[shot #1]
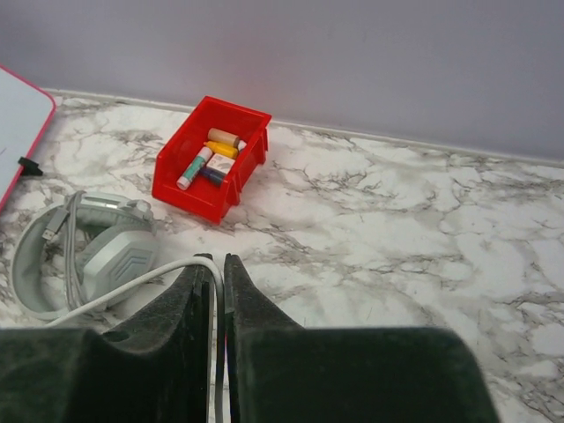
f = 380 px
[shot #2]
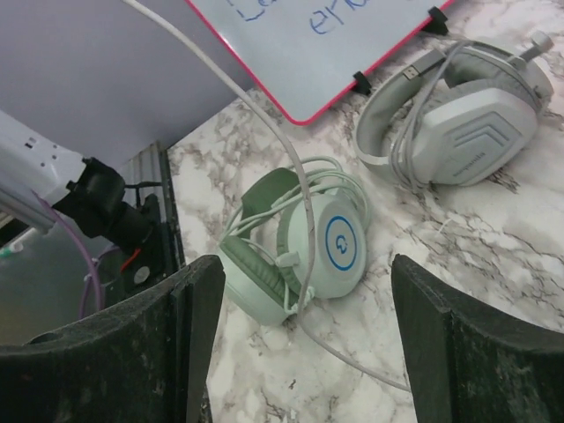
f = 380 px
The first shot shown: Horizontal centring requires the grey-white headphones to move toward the right.
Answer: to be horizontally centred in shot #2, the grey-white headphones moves left.
